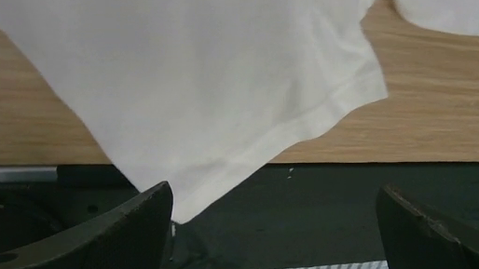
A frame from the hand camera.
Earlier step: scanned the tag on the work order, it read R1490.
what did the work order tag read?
The work order tag read R1490.
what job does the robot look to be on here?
It looks like it's handling a white cloth, maybe to fold or move it.
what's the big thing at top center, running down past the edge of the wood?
a white cloth
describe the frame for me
A white cloth lies over a wooden surface and hangs past its edge onto a dark area, with dark gripper fingers at the bottom corners.
how much do we shift the wrist sideways to center the fingers on the point near (359, 205)
Reply in plain English.
2.6 in to the right to line up with the point near (359, 205).
